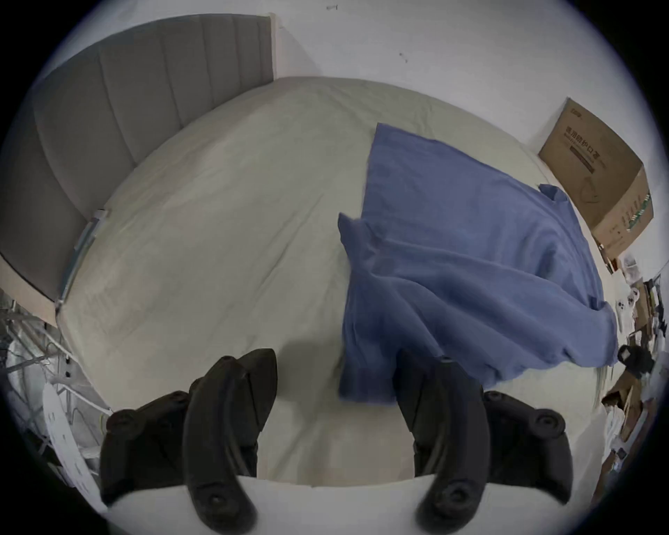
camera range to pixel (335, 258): 15.3 cm
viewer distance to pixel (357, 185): 19.9 cm
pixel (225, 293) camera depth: 13.2 cm
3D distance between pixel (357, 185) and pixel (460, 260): 12.9 cm
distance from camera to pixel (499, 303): 13.7 cm
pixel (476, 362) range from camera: 12.3 cm
